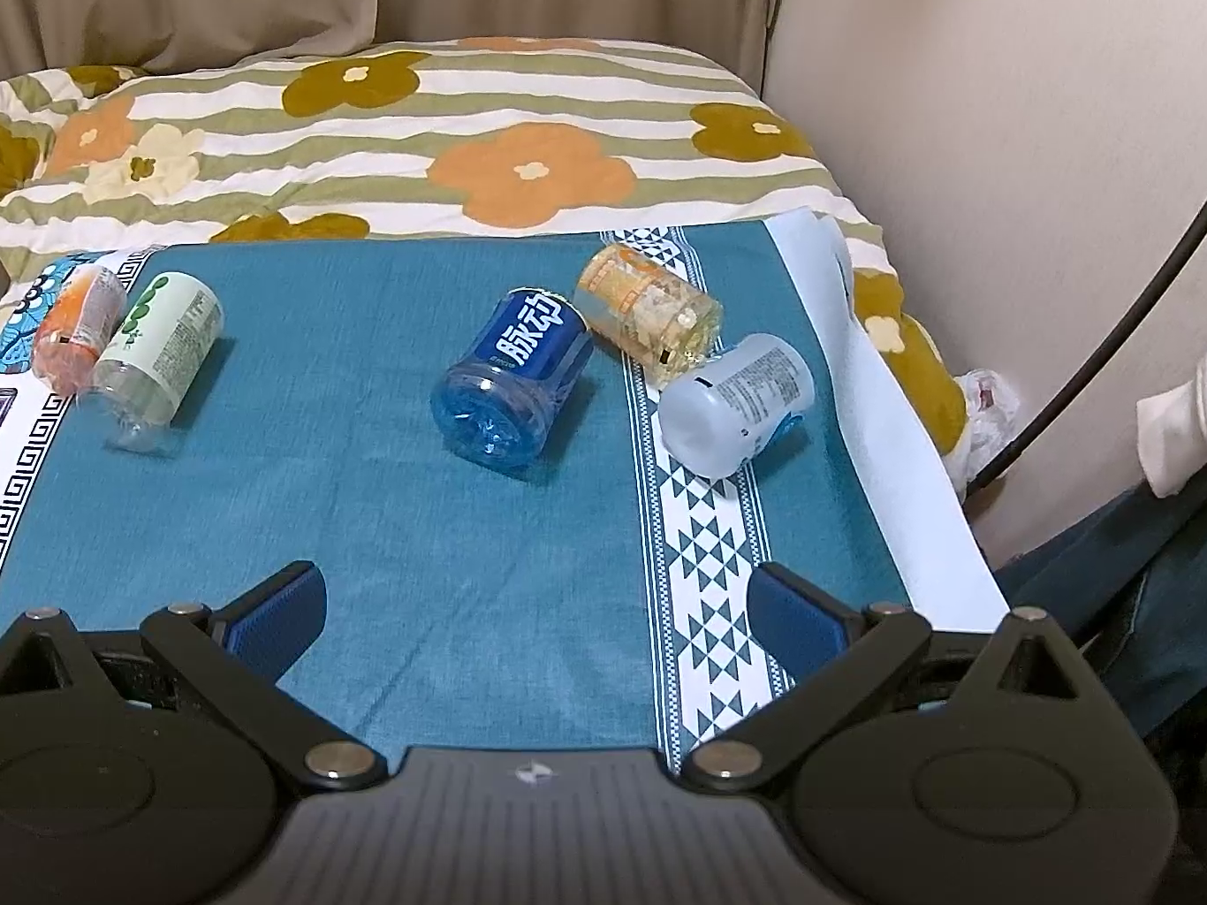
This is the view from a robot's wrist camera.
the blue-labelled bottle max extent	10 centimeters.
the blue-labelled bottle width	6 centimeters.
the blue cloth at pixel (494, 604) distance from lens	32 centimeters.
d(the blue cloth at pixel (494, 604), the blue-labelled bottle at pixel (499, 400))	10 centimeters.
